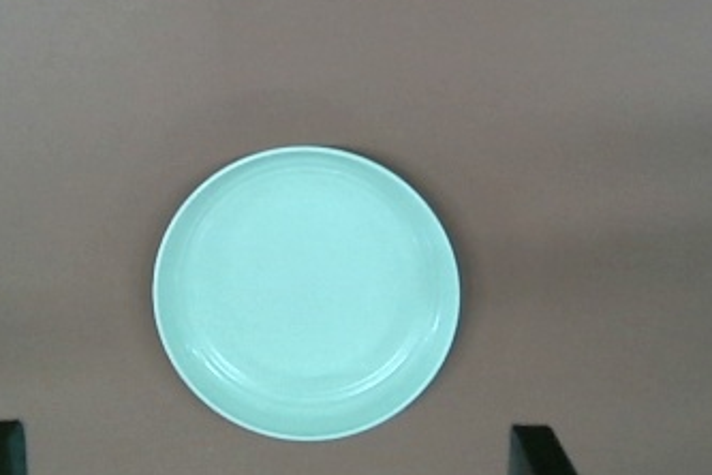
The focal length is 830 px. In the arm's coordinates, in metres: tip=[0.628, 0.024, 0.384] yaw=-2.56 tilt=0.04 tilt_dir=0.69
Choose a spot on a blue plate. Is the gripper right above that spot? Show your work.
Blue plate: at (304, 268)
Going straight down, the gripper lands at: (333, 165)
Offset right in the image: about -0.021 m
Offset up in the image: about -0.071 m
Image right, in the arm's axes = (cos(yaw), sin(yaw)) = (cos(-2.56), sin(-2.56)) = (-0.836, -0.549)
Image up, in the arm's axes = (-sin(yaw), cos(yaw)) = (0.549, -0.836)
Move = offset right * image right + offset up * image up = -0.021 * (-0.836, -0.549) + (-0.071) * (0.549, -0.836) = (-0.021, 0.071) m
Goal = tip + move = (0.628, 0.024) + (-0.021, 0.071) = (0.607, 0.095) m
Length of the move = sqrt((-0.021)^2 + 0.071^2) = 0.074 m
Lined up (within 0.02 m)? 0.074 >= 0.02, so no
